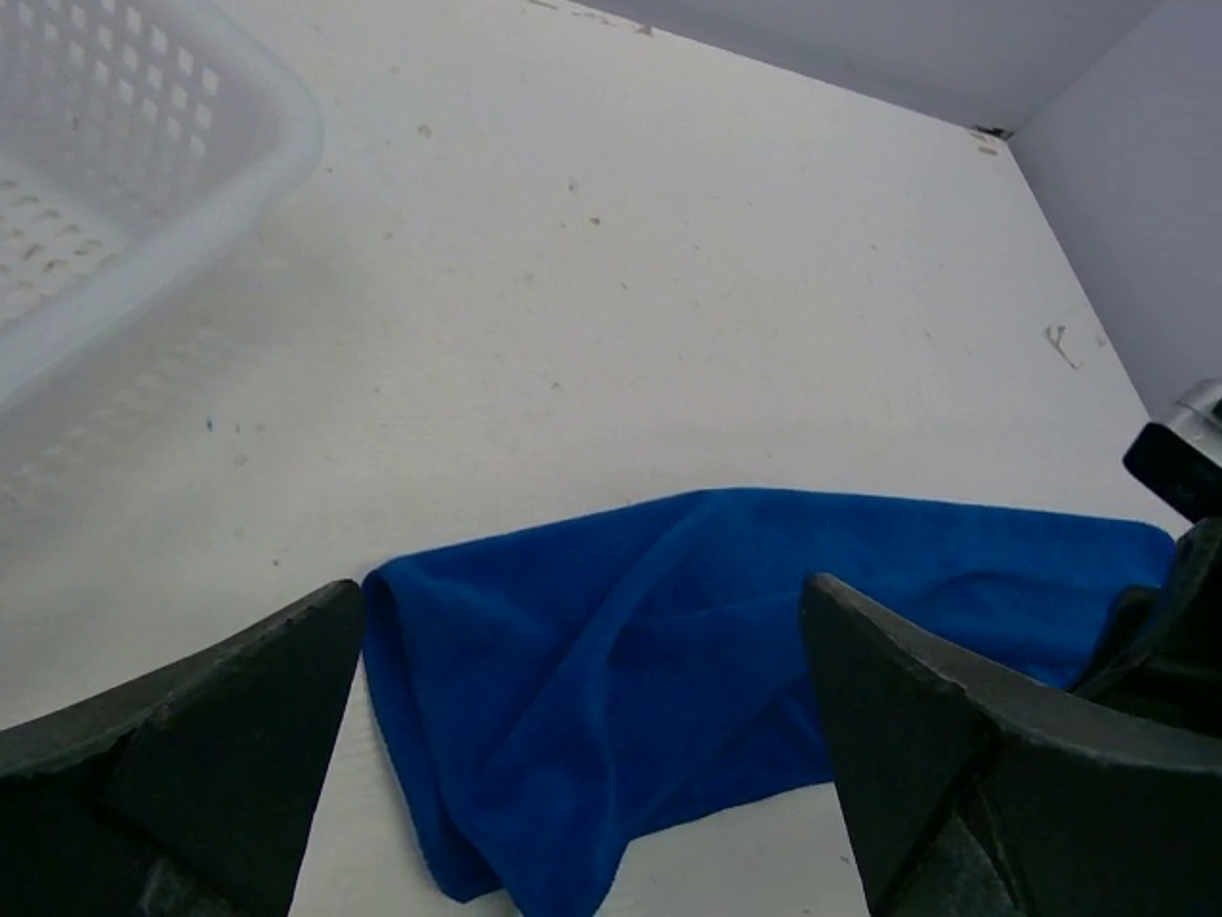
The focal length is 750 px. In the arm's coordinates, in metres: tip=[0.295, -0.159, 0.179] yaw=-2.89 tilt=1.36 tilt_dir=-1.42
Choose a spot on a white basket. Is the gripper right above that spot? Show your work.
White basket: pixel (155, 128)
Spot straight below the gripper: (417, 717)
Gap right in the picture ≈ -0.134 m
Gap up in the picture ≈ 0.194 m
Picture right, in the arm's axes = (cos(yaw), sin(yaw)) = (cos(-2.89), sin(-2.89)) = (-0.969, -0.249)
Picture up, in the arm's axes = (-sin(yaw), cos(yaw)) = (0.249, -0.969)
Move = gap right * picture right + gap up * picture up = -0.134 * (-0.969, -0.249) + 0.194 * (0.249, -0.969) = (0.178, -0.155) m
New position = tip + move = (0.295, -0.159) + (0.178, -0.155) = (0.473, -0.314) m
Distance to move = sqrt(0.178^2 + (-0.155)^2) = 0.236 m
Lined up (within 0.02 m)? 0.236 >= 0.02, so no
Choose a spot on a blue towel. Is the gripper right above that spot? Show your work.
Blue towel: pixel (587, 682)
Spot straight below the gripper: (417, 717)
Gap right in the picture ≈ 0.065 m
Gap up in the picture ≈ 0.016 m
Picture right, in the arm's axes = (cos(yaw), sin(yaw)) = (cos(-2.89), sin(-2.89)) = (-0.969, -0.249)
Picture up, in the arm's axes = (-sin(yaw), cos(yaw)) = (0.249, -0.969)
Move = gap right * picture right + gap up * picture up = 0.065 * (-0.969, -0.249) + 0.016 * (0.249, -0.969) = (-0.059, -0.032) m
New position = tip + move = (0.295, -0.159) + (-0.059, -0.032) = (0.236, -0.191) m
Distance to move = sqrt((-0.059)^2 + (-0.032)^2) = 0.067 m
Lined up (within 0.02 m)? 0.067 >= 0.02, so no
